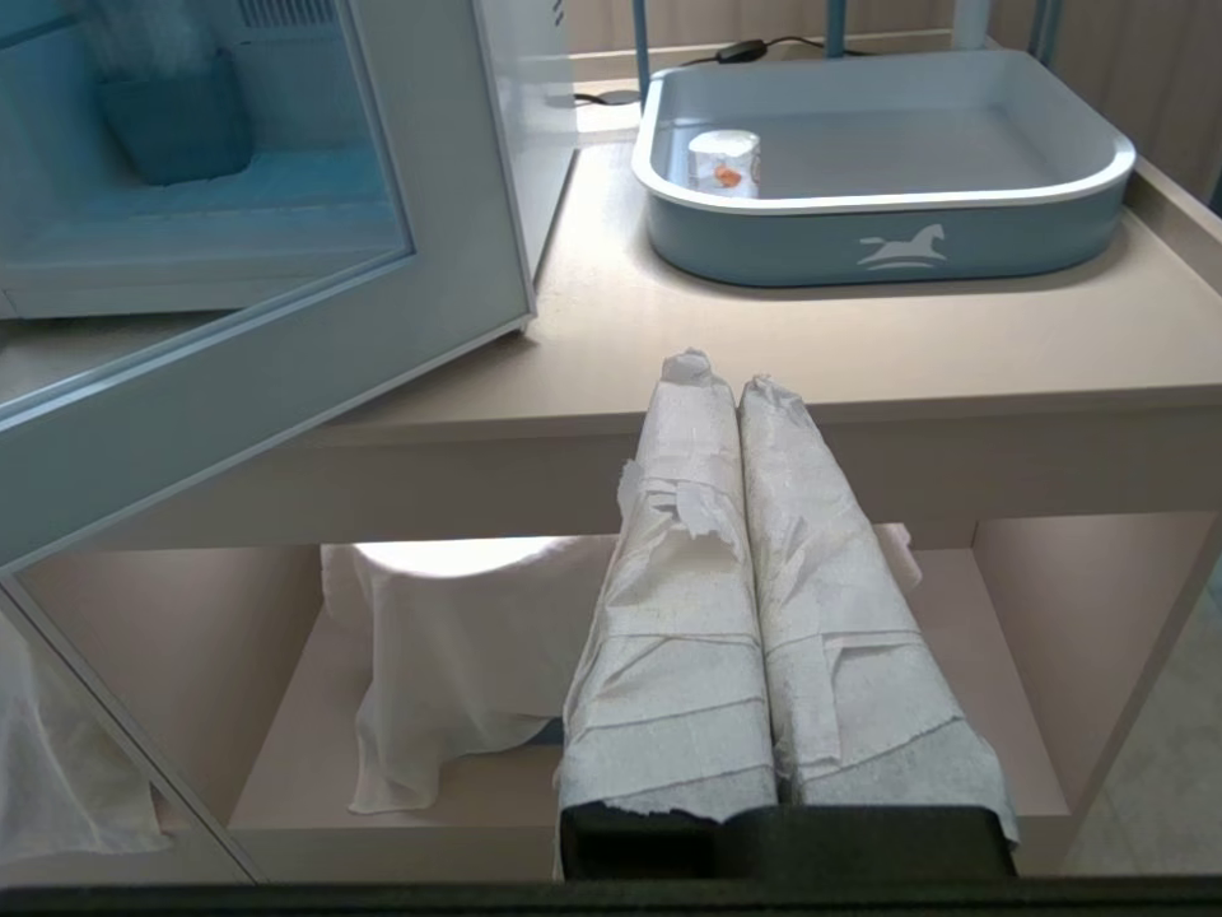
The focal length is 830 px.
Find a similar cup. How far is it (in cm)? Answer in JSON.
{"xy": [724, 161], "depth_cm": 57.5}
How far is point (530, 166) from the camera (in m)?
0.56
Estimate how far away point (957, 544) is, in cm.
101.9
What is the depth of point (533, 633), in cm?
74.8
